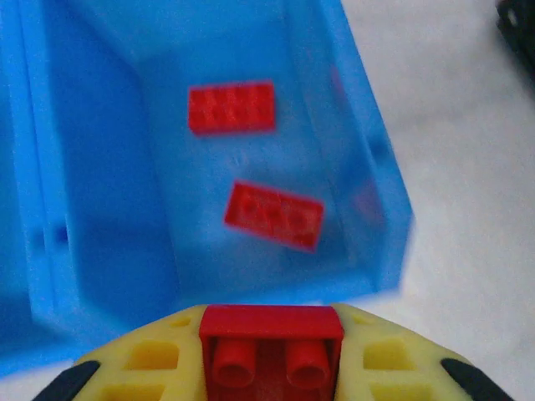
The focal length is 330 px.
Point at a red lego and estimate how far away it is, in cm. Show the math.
Pixel: (264, 352)
Edges: (203, 352), (339, 352)
Apparent size = 339 - 203 = 136 px
True size ≈ 2.8 cm
Depth = focal length · true size / apparent size = 330 · 2.8 / 136 = 6.8 cm
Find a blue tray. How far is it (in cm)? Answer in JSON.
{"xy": [140, 246], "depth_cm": 20.4}
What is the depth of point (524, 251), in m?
0.22
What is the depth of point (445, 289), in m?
0.23
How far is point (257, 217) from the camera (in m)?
0.22
